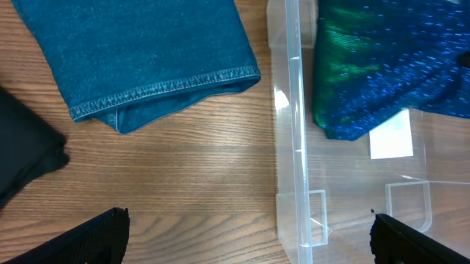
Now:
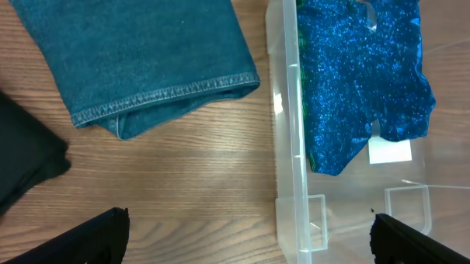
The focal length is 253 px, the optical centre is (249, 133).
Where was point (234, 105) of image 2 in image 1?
[234, 99]
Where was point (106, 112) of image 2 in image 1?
[105, 105]
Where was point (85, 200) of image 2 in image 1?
[84, 195]
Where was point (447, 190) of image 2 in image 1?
[447, 186]
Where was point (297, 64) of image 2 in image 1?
[299, 57]
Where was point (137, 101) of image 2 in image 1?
[136, 94]
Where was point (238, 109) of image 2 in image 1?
[239, 103]
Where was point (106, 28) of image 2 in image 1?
[104, 20]
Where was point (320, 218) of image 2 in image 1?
[320, 213]
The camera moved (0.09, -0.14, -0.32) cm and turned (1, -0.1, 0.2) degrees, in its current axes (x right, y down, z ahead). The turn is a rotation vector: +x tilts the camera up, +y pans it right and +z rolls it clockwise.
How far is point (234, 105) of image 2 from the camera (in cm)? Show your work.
In image 1: (234, 99)
Lens distortion: small
With the camera's turn undone = (234, 99) rotated by (-1, 0.1, -0.2) degrees = (234, 104)
Disparity in y = 104 - 105 = -1 px, too small to triangulate
Depth by eye ~ 34.8 cm
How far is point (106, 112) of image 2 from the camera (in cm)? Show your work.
In image 1: (105, 105)
Lens distortion: small
With the camera's turn undone = (105, 105) rotated by (-1, 0.1, -0.2) degrees = (106, 110)
Disparity in y = 110 - 112 = -2 px, too small to triangulate
Depth by eye ~ 26.9 cm
